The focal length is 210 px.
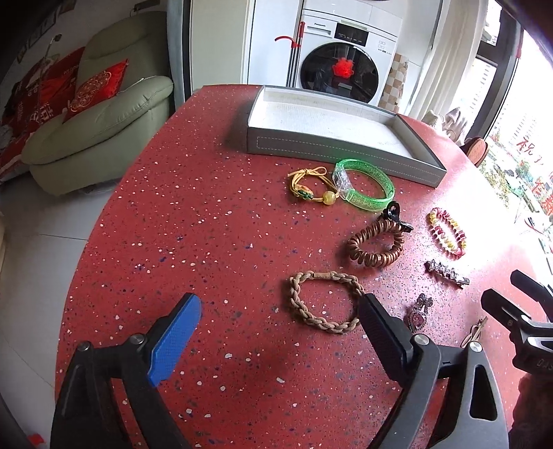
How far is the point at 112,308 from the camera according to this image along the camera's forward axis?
0.401ft

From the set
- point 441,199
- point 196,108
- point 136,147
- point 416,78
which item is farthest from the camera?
point 416,78

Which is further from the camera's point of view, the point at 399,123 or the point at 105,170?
the point at 105,170

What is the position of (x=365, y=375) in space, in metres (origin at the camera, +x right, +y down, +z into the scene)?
(0.061, 0.098, 0.117)

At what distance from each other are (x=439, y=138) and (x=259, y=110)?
20.25 inches

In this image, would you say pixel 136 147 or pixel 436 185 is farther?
pixel 136 147

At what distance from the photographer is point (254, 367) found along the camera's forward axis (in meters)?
0.117

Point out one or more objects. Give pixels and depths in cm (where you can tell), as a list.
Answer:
- yellow cord bracelet (311, 187)
- red speckled table (207, 225): 17.8 cm
- green bangle (366, 187)
- beige braided bracelet (325, 301)
- brown coil hair tie (375, 245)

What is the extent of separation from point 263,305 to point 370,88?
4.772ft

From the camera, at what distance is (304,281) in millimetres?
157

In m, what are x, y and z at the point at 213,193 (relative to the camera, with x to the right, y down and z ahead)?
(-0.064, -0.042, 0.201)

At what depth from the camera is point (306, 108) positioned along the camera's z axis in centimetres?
35.5

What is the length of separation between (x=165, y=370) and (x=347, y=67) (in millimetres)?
1445

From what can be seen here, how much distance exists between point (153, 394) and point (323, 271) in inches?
5.60

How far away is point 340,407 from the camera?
0.103m

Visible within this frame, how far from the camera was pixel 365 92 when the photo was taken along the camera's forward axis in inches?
41.65

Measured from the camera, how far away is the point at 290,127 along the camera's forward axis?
29.1 centimetres

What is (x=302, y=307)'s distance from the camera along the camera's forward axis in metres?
0.137
